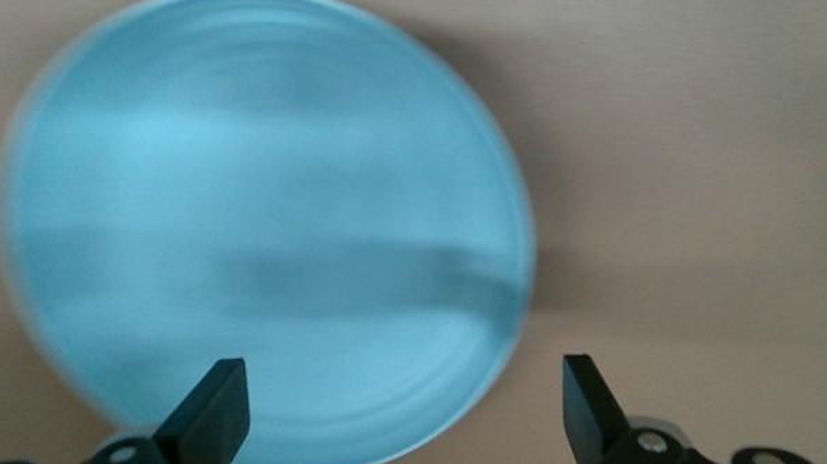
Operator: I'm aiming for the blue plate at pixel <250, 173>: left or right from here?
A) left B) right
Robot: A
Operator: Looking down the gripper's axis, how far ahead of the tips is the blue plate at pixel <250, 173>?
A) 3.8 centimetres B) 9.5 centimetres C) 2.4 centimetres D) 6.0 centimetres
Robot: D
